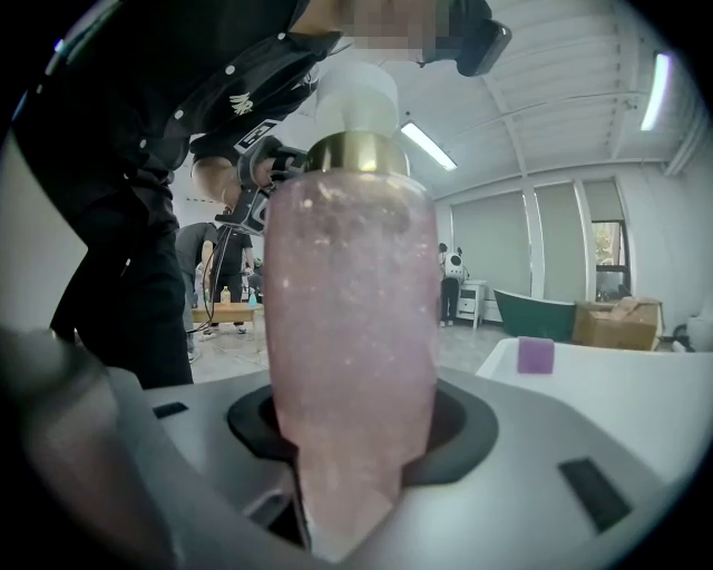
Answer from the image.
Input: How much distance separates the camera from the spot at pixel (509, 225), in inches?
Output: 96.1 in.
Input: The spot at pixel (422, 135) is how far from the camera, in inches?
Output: 61.8 in.
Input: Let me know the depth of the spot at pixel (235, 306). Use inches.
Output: 61.4 in.
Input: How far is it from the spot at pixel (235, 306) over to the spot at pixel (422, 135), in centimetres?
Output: 293.3 cm.
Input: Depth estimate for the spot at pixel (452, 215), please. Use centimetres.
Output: 334.8 cm.
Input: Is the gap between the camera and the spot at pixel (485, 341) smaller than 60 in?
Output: No.
